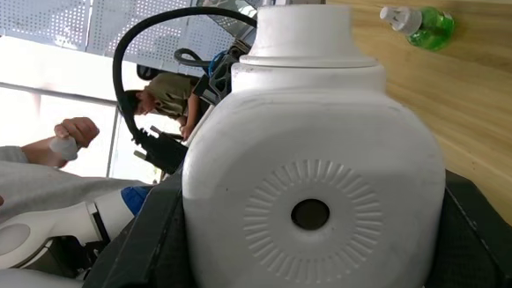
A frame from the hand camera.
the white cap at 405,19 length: 4.4 centimetres
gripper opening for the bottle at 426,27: 3.6 centimetres
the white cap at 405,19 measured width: 2.3 centimetres
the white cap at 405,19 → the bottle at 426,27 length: 2.8 centimetres
